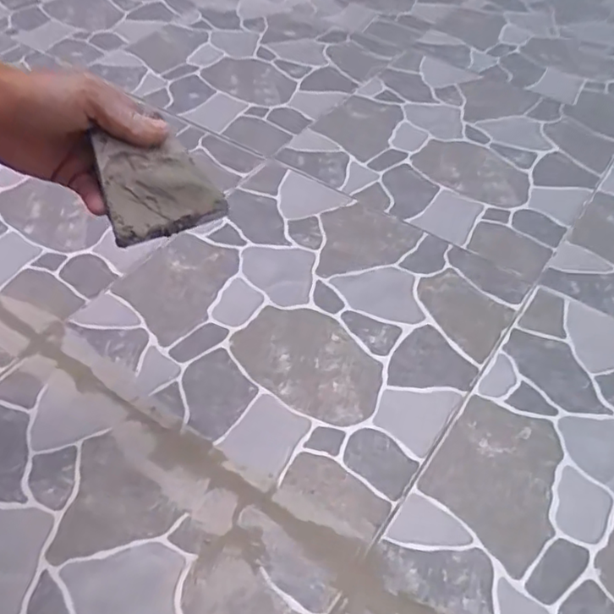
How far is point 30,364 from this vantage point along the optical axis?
634mm

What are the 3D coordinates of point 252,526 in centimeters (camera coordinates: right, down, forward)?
(-4.8, 19.3, 53.0)

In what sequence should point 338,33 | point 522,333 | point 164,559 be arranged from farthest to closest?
point 338,33
point 522,333
point 164,559

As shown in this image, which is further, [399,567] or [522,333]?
[522,333]

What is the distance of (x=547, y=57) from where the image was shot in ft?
3.70

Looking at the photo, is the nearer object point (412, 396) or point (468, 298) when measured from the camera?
point (412, 396)

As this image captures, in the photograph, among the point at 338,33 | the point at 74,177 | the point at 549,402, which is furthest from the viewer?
the point at 338,33

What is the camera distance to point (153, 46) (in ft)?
3.45

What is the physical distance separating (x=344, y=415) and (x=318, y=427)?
0.03 m

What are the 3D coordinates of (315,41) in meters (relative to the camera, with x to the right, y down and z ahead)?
(0.014, -0.458, 1.040)

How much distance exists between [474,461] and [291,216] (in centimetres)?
38.1

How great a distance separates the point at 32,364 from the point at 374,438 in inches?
14.34

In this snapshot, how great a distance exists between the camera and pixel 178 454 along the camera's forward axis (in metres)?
0.57

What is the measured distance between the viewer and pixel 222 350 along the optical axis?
0.65m

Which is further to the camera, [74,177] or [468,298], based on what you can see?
[468,298]

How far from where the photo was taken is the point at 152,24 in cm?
111.4

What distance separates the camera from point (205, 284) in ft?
2.31

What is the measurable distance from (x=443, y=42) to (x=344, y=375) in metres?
0.74

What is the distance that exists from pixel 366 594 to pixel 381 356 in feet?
0.79

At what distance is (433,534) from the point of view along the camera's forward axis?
20.77 inches

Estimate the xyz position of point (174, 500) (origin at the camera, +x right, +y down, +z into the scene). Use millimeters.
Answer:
(-119, 174, 542)

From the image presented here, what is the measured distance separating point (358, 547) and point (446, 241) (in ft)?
1.34

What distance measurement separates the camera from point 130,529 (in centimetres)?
52.7
